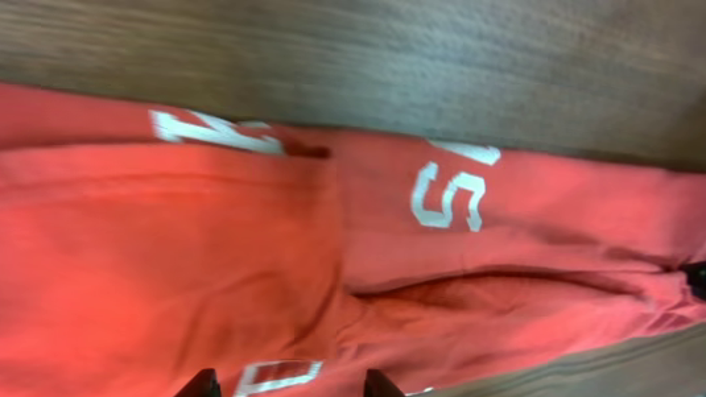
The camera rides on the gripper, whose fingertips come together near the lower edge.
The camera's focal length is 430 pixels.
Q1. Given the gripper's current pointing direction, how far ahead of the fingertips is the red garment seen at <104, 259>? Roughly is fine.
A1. About 6 cm

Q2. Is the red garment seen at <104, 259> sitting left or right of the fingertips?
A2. Left

